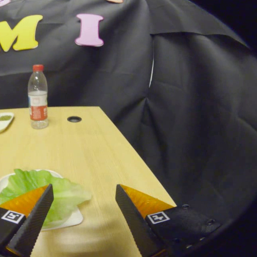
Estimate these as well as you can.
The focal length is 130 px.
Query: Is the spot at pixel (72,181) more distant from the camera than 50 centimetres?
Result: No.
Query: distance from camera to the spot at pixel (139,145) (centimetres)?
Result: Roughly 96.5 centimetres.
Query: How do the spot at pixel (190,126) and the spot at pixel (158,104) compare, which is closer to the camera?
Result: The spot at pixel (190,126).
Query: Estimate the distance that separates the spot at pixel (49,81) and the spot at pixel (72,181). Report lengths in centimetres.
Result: Roughly 64.6 centimetres.
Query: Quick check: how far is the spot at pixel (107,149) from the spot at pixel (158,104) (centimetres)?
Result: Roughly 55.5 centimetres.
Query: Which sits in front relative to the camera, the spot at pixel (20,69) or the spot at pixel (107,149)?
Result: The spot at pixel (107,149).
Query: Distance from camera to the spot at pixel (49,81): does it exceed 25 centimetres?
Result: Yes.
